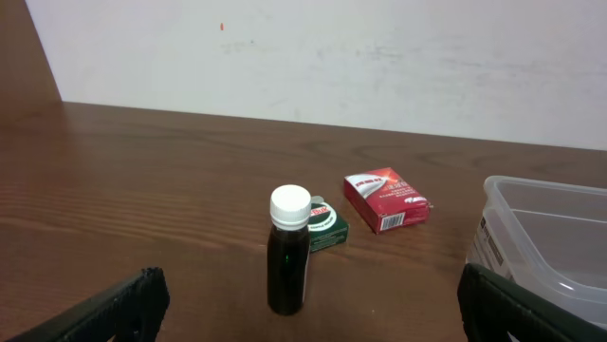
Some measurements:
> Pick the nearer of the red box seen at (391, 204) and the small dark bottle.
The small dark bottle
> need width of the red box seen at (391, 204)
7.6 cm
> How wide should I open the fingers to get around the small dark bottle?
3.0 cm
